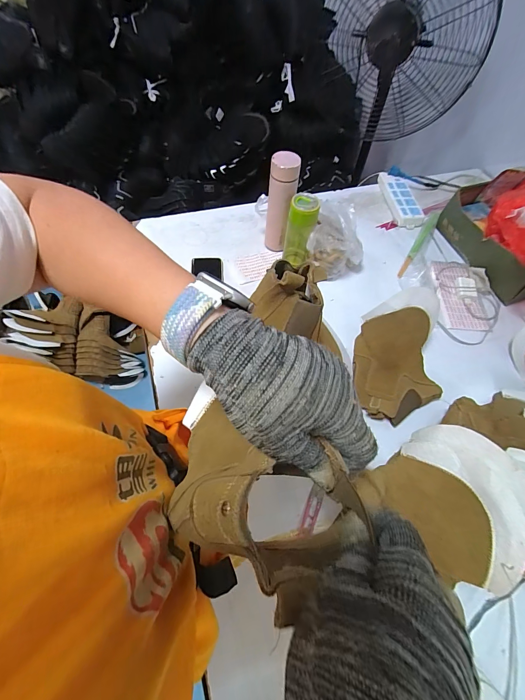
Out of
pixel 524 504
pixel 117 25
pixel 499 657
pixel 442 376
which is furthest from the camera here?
pixel 117 25

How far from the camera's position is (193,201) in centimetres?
147.9

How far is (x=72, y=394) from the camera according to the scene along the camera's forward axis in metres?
0.23

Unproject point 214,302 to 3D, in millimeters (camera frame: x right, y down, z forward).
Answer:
(-30, -30, 199)

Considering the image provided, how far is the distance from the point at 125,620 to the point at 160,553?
56 millimetres

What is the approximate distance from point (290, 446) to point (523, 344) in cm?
79.7

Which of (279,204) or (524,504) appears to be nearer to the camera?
(524,504)

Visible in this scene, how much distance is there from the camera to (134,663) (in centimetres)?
17.7

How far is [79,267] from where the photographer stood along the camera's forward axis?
0.23 m

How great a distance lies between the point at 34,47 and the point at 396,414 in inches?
79.00

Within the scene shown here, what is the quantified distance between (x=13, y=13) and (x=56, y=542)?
2105 mm

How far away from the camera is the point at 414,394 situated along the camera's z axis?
65.0 cm

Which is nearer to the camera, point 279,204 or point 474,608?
point 474,608

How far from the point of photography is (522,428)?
0.53m

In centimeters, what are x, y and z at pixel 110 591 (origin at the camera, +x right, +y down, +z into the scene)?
(-9.0, 14.4, 18.8)

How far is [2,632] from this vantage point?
5.41 inches

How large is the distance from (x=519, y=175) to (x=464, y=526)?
0.96m

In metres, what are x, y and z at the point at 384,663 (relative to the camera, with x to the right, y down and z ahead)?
(0.049, 0.126, 0.127)

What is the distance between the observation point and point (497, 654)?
463 millimetres

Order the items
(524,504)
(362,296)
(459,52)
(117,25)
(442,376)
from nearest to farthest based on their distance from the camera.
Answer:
1. (524,504)
2. (442,376)
3. (362,296)
4. (459,52)
5. (117,25)

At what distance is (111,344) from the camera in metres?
1.44

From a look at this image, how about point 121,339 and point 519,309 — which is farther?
point 121,339

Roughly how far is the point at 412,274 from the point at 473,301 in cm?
16.2
